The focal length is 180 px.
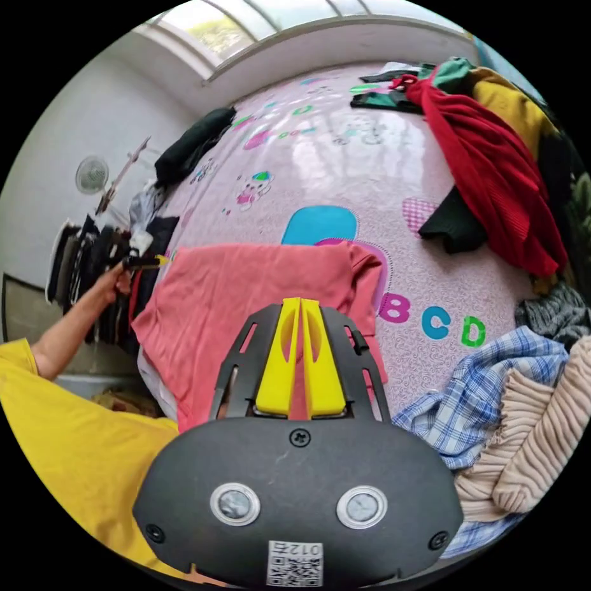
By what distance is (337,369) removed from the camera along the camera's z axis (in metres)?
0.071

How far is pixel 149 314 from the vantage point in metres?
0.416

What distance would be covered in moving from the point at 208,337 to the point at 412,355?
360 millimetres

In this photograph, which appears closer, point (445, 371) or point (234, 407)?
point (234, 407)

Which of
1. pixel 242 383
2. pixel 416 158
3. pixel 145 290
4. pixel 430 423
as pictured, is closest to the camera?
pixel 242 383

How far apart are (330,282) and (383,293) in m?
0.080

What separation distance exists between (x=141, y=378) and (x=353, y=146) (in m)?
0.983

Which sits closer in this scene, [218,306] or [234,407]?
[234,407]

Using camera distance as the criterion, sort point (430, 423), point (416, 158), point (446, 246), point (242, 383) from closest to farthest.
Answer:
point (242, 383), point (430, 423), point (446, 246), point (416, 158)

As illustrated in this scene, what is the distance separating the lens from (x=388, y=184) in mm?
275

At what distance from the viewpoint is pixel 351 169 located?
1.043 ft

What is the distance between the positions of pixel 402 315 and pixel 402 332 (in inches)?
0.89

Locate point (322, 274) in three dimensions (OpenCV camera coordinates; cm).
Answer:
(4.0, -3.2, 26.3)

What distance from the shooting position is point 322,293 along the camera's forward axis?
26.0 cm

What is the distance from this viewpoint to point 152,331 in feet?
1.344

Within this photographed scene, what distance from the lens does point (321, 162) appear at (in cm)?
35.8

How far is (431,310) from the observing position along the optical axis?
8.03 inches

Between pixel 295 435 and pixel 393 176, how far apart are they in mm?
405

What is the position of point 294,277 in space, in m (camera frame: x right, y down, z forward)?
(-0.001, -0.029, 0.285)

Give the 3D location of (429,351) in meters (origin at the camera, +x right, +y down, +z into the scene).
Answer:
(0.179, 0.074, 0.193)

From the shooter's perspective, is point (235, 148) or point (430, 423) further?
point (235, 148)

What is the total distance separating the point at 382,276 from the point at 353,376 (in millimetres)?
215

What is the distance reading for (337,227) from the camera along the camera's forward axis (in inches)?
11.64
